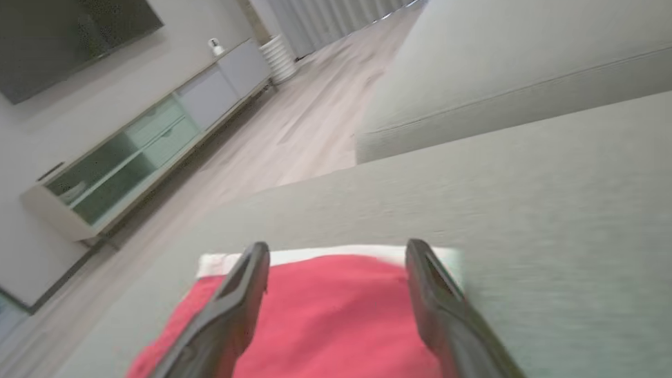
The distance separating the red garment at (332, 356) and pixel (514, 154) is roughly 20 centimetres.
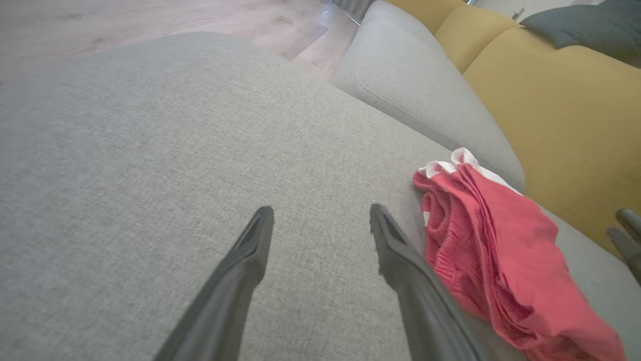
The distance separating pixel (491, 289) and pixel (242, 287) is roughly 16 centimetres.
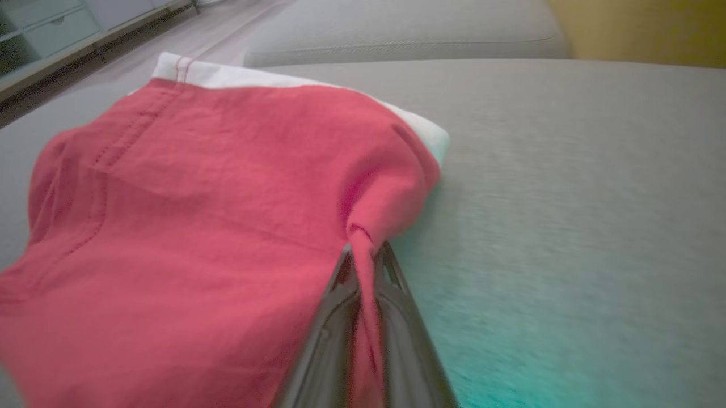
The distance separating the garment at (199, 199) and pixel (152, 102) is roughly 6 centimetres.
